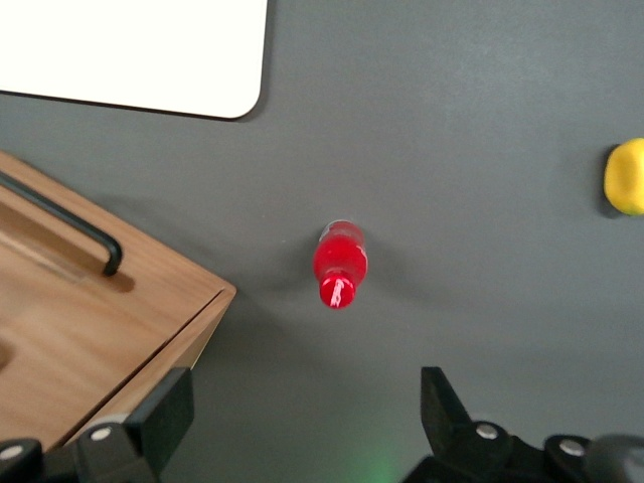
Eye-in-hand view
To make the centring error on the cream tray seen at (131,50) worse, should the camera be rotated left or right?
right
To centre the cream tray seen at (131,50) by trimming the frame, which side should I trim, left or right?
right
